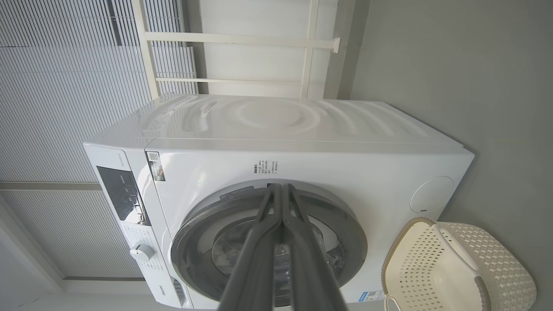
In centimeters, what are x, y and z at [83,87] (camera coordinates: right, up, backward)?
(-99.3, 35.8, -106.0)

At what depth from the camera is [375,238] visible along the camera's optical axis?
0.521 m

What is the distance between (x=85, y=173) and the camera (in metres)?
1.310

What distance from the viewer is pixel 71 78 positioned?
1.036m

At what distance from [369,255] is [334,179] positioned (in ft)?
0.940

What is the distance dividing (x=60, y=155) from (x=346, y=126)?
1663mm

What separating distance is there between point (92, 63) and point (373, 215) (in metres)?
1.386

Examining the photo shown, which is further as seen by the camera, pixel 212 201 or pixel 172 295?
pixel 172 295

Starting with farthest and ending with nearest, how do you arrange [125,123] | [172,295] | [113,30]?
[113,30] → [172,295] → [125,123]

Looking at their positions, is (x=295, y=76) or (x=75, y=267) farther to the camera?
(x=75, y=267)

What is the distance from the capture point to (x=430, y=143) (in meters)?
0.446

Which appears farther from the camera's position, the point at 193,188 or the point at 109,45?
the point at 109,45

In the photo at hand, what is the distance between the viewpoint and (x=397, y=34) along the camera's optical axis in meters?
0.684

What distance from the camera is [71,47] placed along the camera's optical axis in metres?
0.970

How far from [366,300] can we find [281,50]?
1.077 metres

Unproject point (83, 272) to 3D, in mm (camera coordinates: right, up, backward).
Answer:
(-1696, -1040, -1787)

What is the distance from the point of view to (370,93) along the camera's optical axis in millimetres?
824

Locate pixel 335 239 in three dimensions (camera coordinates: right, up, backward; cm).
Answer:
(14.0, -19.4, -48.1)

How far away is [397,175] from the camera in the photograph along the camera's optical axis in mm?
427

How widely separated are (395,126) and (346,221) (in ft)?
0.921

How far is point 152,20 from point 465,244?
132.0 centimetres

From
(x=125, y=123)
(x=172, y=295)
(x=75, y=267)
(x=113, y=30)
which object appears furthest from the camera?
(x=75, y=267)

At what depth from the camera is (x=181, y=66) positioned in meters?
1.025
